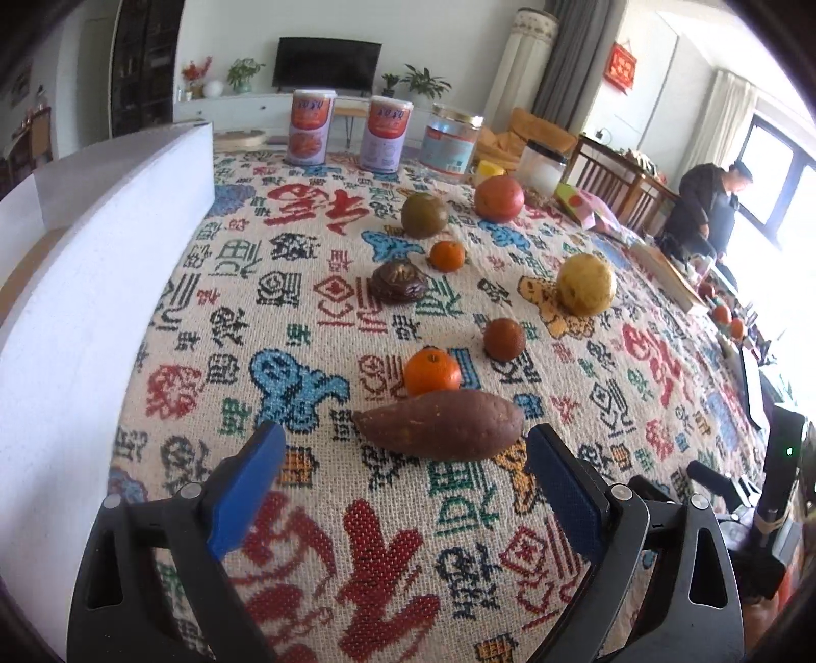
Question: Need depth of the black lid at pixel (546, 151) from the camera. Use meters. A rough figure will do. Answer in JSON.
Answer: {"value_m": 0.43}

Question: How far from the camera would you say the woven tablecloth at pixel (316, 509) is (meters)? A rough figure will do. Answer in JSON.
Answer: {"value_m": 0.13}

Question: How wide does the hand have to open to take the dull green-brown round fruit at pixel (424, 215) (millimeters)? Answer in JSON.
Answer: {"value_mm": 47}

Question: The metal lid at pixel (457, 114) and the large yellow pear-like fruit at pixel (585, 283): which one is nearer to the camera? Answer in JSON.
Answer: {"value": "large yellow pear-like fruit"}

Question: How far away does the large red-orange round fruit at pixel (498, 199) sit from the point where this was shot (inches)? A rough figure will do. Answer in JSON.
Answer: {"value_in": 14}

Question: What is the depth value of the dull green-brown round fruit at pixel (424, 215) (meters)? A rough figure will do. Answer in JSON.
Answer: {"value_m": 0.29}

